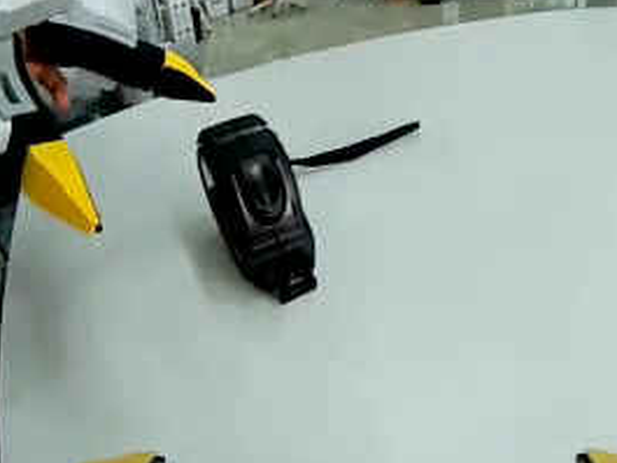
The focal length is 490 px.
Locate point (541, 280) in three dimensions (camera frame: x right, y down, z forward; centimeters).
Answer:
(13.4, 2.9, 26.2)

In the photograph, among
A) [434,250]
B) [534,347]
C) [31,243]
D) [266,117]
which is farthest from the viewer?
[266,117]

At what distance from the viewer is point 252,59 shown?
10.372 feet

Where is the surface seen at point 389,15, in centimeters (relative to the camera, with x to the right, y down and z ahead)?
(63.8, -180.3, 377.1)

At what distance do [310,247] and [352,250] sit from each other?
4.3 cm

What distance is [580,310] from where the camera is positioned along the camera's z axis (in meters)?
0.238

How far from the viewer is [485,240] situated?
298 mm

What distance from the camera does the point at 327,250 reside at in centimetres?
31.4

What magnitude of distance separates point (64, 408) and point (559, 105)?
0.503 m

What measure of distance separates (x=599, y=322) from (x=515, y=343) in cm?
5.1

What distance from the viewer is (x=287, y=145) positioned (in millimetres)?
439

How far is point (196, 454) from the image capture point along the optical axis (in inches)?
8.15

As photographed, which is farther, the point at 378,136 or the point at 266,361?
the point at 378,136

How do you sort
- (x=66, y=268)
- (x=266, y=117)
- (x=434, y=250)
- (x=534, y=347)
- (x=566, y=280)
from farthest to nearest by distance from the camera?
(x=266, y=117) → (x=66, y=268) → (x=434, y=250) → (x=566, y=280) → (x=534, y=347)

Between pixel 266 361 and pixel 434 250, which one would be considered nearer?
pixel 266 361

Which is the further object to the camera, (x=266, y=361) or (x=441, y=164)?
(x=441, y=164)

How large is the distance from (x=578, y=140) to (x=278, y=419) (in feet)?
1.148

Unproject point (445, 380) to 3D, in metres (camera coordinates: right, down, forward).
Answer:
(0.064, 0.071, 0.220)

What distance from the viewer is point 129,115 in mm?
581

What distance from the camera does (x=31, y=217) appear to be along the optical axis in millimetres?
410

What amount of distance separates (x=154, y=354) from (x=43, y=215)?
0.236 metres

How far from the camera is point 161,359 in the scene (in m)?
0.257

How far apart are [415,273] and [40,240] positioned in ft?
1.006
